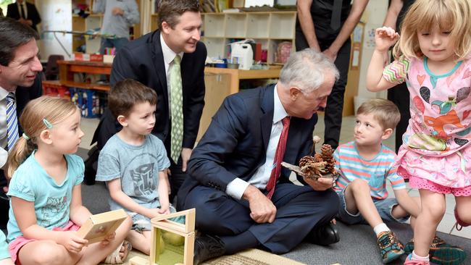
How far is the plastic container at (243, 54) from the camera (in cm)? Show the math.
Edge pixels: (242, 42), (242, 69)
Physical size ~ 22.2 cm
Size in pixels = 69 - 42 = 27 px
Focal length ~ 460 px
Depth = focal length * physical size / size in pixels = 460 * 22.2 / 27 = 378.2 cm
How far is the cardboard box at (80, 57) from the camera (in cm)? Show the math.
Edge pixels: (72, 55), (89, 56)
Physical size ~ 19.0 cm
Size in pixels = sqrt((89 - 72)**2 + (56 - 55)**2) = 17 px
Depth = focal length * physical size / size in pixels = 460 * 19.0 / 17 = 514.1 cm
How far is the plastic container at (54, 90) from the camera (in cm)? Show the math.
Edge pixels: (42, 86), (69, 90)
Physical size ~ 30.0 cm
Size in pixels = sqrt((69 - 42)**2 + (90 - 86)**2) = 27 px
Depth = focal length * physical size / size in pixels = 460 * 30.0 / 27 = 511.1 cm
